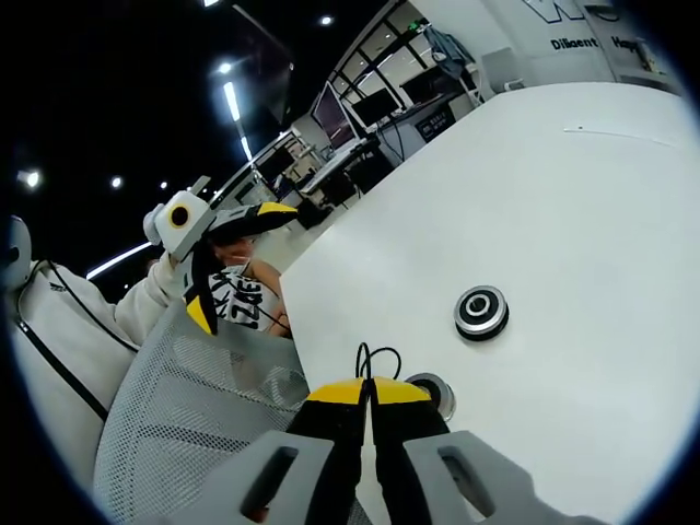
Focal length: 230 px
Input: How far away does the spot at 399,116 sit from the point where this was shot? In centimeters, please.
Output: Estimated at 199.2 centimeters.
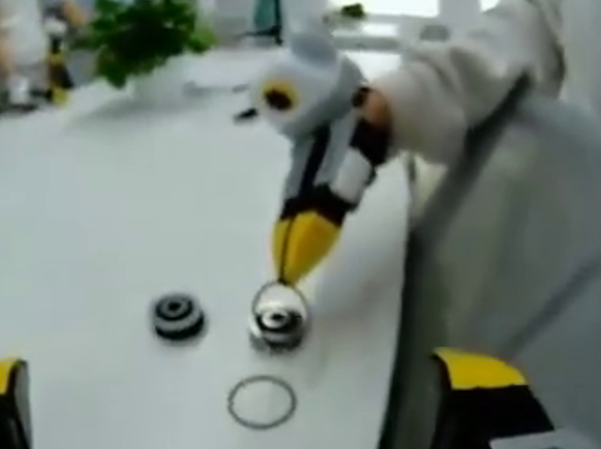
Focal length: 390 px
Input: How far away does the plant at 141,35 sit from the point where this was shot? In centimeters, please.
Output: Estimated at 76.2 centimeters.
